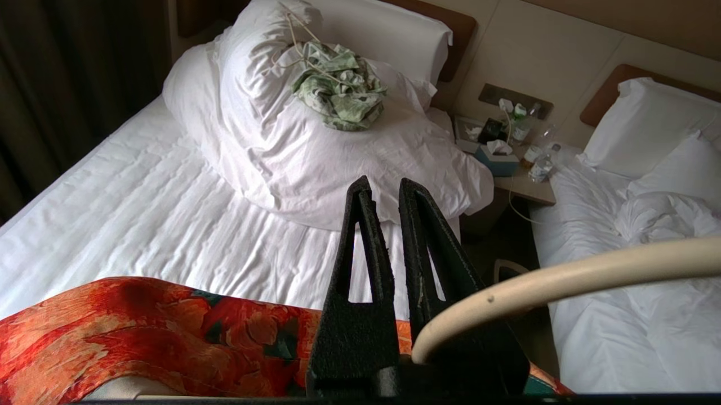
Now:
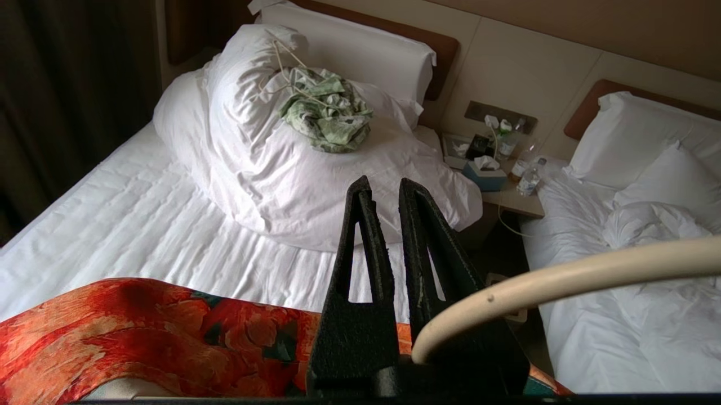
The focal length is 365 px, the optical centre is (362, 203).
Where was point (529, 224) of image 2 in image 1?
[539, 211]
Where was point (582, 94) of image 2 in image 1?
[601, 79]
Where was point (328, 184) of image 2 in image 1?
[339, 162]
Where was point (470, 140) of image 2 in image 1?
[482, 124]
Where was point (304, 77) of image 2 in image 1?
[318, 52]
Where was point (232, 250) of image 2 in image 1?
[241, 226]
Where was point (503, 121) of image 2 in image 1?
[518, 105]
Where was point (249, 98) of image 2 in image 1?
[261, 72]
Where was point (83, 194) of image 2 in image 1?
[92, 166]
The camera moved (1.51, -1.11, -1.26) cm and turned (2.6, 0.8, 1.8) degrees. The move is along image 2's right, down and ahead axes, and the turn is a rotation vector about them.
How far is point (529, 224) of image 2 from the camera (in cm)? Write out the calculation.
Match in image 1: (539, 211)
Lens distortion: small
Without the rotation = (539, 211) rotated by (-2.6, -0.8, -1.8) degrees = (533, 222)
Shift in x = 533 - 529 = 4 px, too small to triangulate
Depth ~ 166.9 cm
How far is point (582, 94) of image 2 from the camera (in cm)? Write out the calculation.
Match in image 1: (601, 79)
Lens distortion: small
Without the rotation = (601, 79) rotated by (-2.6, -0.8, -1.8) degrees = (587, 91)
Shift in x = 587 - 582 = 5 px, too small to triangulate
Depth ~ 165.2 cm
